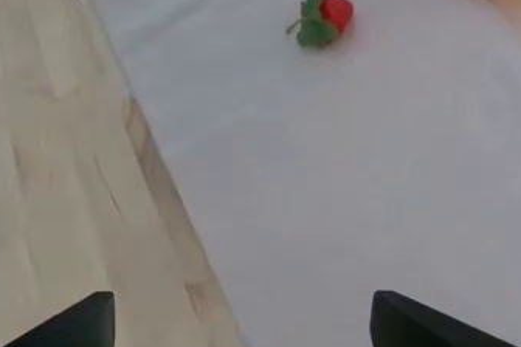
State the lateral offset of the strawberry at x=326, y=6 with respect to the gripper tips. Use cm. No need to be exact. 7 cm to the right.
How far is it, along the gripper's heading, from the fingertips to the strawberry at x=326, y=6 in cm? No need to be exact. 26 cm.
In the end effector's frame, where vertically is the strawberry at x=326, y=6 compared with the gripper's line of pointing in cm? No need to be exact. 7 cm up.
